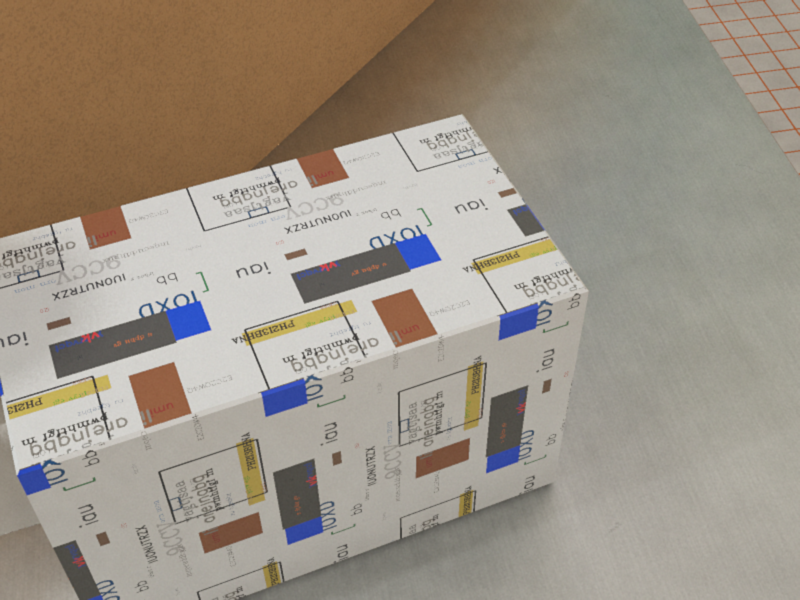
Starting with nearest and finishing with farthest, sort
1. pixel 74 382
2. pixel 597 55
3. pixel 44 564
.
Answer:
1. pixel 74 382
2. pixel 44 564
3. pixel 597 55

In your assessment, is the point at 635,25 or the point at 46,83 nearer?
the point at 46,83

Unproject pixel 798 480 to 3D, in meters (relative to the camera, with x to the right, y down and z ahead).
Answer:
(0.111, 0.050, 0.300)

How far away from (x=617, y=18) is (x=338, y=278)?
25.9cm

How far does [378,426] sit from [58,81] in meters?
0.130

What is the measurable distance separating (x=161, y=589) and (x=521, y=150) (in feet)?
0.691

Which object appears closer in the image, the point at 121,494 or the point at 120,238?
the point at 121,494

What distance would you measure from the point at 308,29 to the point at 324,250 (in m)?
0.161

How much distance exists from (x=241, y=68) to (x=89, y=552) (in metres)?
0.181

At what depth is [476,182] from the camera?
0.865ft

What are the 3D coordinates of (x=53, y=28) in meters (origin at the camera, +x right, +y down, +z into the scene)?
(-0.090, -0.070, 0.279)

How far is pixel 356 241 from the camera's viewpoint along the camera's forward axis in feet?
0.822

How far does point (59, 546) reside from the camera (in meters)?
0.231

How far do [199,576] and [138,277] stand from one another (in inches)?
2.97

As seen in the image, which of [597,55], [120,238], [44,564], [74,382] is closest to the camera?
[74,382]

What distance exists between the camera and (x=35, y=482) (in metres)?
0.213

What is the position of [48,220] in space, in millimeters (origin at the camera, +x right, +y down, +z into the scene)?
(-100, -23, 307)

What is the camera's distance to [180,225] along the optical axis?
25.5 cm

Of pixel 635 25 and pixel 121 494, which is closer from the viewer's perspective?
pixel 121 494

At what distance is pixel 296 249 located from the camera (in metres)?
0.249

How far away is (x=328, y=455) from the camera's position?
247 mm

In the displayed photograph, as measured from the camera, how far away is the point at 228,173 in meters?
0.377

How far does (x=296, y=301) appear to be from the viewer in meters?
0.238
